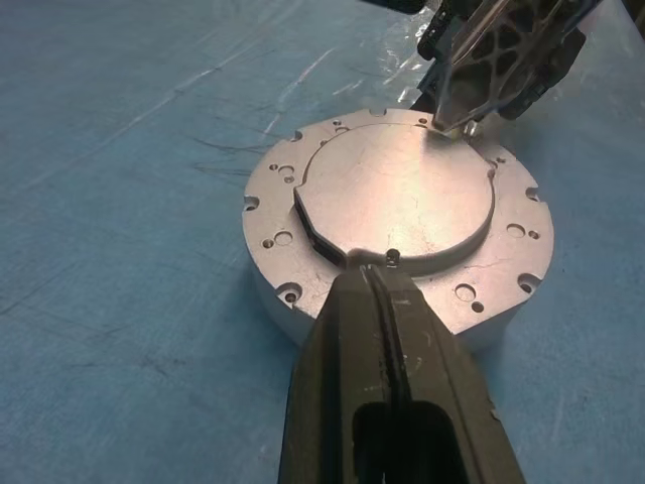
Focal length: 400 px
what is distance of the spot at pixel 311,209 to the camera 0.116 metres.
What distance separates the spot at pixel 341,205 from the camera? 0.117 metres.
whats closer to the camera the spot at pixel 511,138 or the spot at pixel 218,431 The spot at pixel 218,431.
